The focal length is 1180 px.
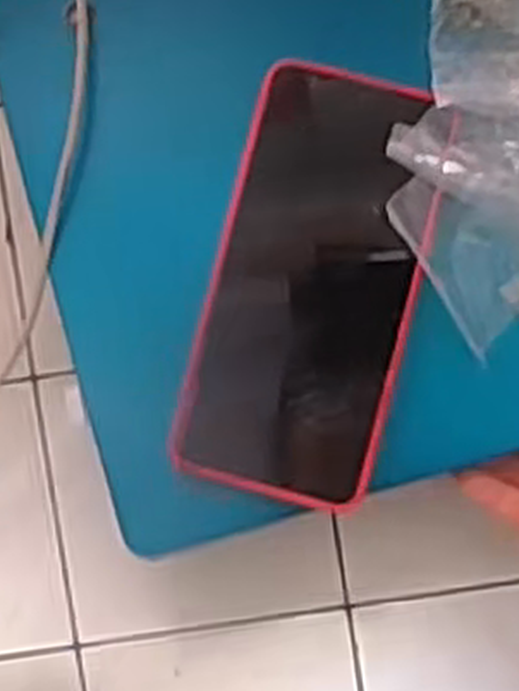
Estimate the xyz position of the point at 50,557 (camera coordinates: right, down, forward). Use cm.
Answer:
(-9.2, 9.2, 53.9)

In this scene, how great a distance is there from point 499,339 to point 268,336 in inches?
18.60

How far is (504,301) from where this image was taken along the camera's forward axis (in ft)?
1.50

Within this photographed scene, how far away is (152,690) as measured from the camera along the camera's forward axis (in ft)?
1.80

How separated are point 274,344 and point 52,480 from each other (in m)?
0.41

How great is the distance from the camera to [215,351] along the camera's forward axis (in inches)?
36.04

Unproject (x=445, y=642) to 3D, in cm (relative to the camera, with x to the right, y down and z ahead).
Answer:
(8.2, 12.9, 54.8)

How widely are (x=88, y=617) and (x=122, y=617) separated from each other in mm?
15

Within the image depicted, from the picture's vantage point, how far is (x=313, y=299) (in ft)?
3.01

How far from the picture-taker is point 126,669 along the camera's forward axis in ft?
1.79

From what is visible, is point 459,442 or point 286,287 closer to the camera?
point 459,442

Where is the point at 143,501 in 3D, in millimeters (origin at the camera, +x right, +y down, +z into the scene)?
(-46, 61, 486)

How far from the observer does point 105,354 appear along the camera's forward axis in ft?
1.61

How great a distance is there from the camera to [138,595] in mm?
543

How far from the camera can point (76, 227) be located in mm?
480

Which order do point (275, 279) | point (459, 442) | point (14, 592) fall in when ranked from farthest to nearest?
1. point (275, 279)
2. point (14, 592)
3. point (459, 442)

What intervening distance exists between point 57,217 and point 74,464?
11.9cm

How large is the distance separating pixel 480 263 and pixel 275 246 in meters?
0.46

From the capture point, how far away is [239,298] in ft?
3.00

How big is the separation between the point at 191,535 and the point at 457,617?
0.14 metres

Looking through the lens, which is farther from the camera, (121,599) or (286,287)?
(286,287)

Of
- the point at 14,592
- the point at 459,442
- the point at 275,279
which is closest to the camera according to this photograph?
the point at 459,442
